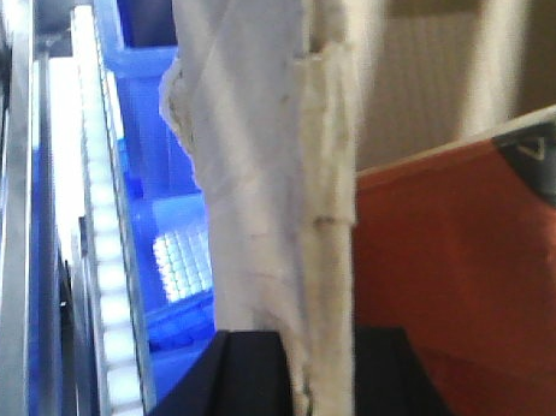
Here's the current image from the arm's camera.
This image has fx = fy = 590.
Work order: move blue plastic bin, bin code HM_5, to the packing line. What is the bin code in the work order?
The bin code is HM_5.
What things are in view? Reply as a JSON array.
["torn cardboard edge", "blue plastic container", "orange-red panel", "metal rails", "dark gripper fingers"]
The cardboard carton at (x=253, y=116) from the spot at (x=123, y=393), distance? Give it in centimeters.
39.0 centimetres
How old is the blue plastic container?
I can't tell its age from the photo.
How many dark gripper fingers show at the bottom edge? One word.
Two
